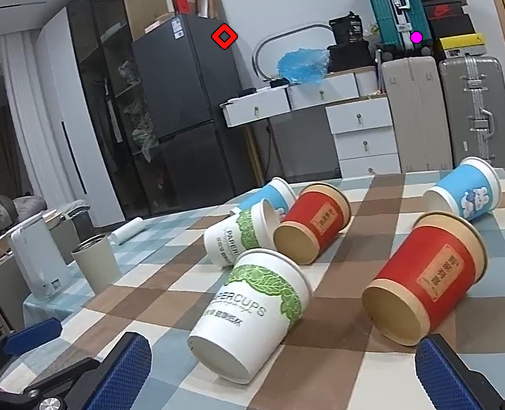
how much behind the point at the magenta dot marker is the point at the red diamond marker Approx. 110.3 cm.
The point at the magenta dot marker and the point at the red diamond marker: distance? Approx. 168.2 cm.
